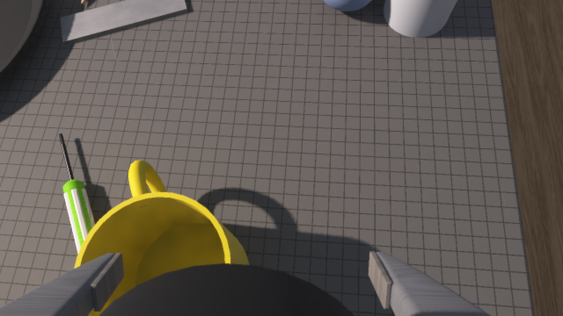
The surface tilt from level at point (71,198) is 6 deg.
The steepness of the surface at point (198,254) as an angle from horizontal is 0 deg.
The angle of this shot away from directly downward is 21 deg.
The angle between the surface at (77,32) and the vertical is 90 deg.
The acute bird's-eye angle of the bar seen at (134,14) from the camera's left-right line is 16 deg.
